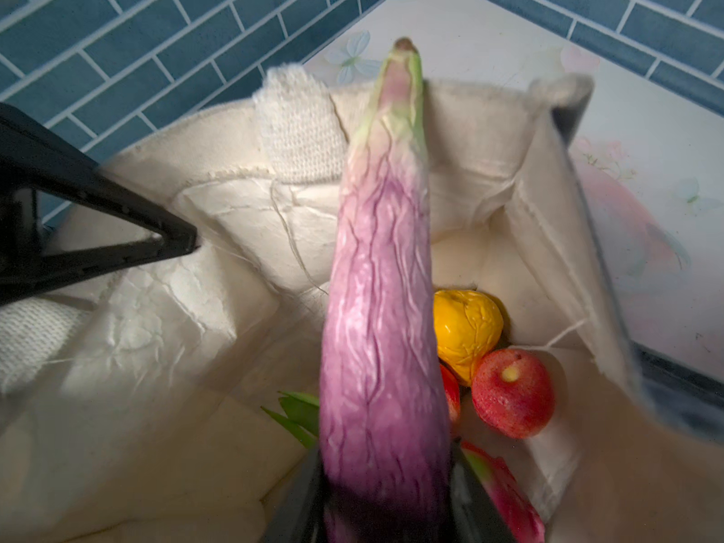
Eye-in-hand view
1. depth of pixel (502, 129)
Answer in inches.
3.3 in
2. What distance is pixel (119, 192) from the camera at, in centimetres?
13.5 cm
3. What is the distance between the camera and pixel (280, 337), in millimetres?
253 mm
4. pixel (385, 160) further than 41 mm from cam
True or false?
True
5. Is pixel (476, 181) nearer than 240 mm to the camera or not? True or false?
True
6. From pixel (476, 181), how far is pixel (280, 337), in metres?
0.200 m
